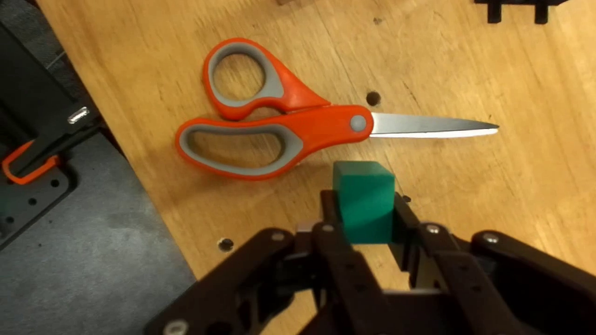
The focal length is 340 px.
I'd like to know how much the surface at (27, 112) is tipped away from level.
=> 3°
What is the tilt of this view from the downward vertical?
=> 9°
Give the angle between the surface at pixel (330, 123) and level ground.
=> 2°
